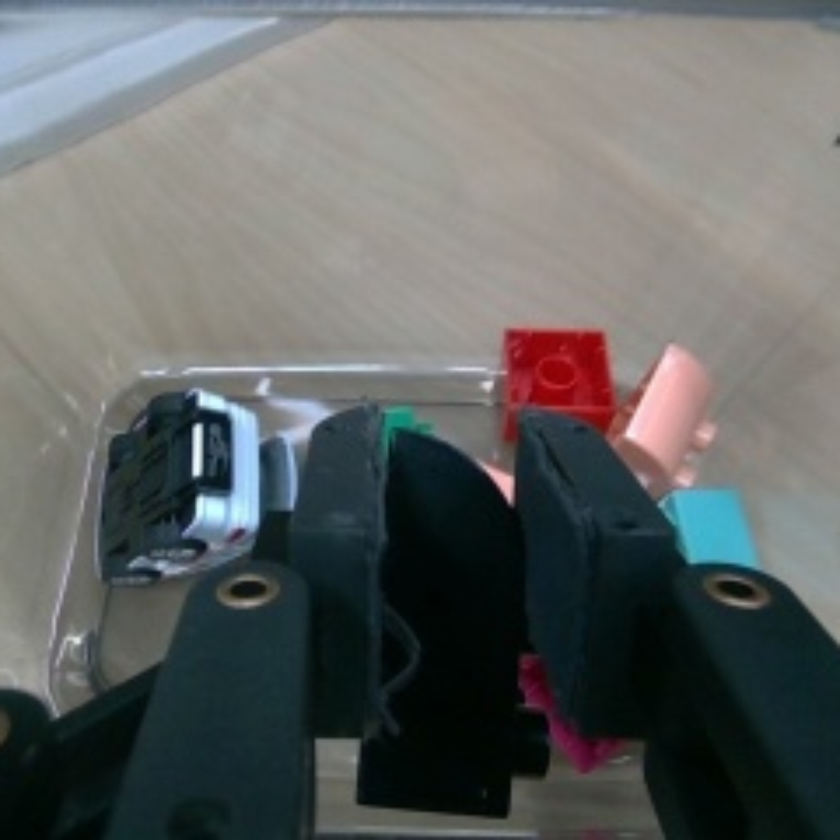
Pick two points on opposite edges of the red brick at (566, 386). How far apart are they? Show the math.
Physical size ≈ 3.4 cm
Opposite edges: (502, 386), (614, 386)
Size in pixels = 614 − 502 = 112 px
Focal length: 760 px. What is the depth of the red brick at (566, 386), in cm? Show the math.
Depth = focal length × physical size ÷ size in pixels = 760 × 3.4 ÷ 112 = 23.1 cm
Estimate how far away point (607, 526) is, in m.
0.075
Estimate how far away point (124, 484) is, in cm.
21.7
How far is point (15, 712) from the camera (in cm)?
6.0
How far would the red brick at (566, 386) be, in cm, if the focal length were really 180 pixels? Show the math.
Depth = focal length × physical size ÷ size in pixels = 180 × 3.4 ÷ 112 = 5.5 cm
